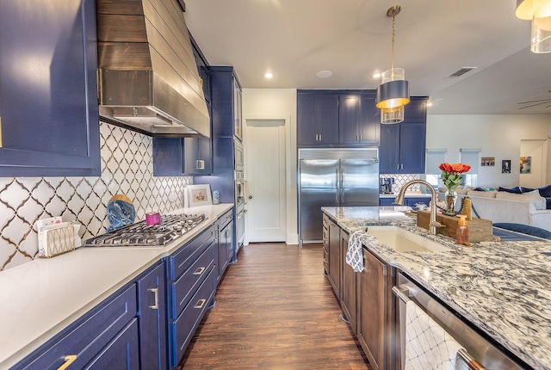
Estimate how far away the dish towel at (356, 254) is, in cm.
149.3
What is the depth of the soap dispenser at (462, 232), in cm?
122.8
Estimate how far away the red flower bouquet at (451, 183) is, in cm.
149.1
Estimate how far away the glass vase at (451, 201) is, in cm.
151.2
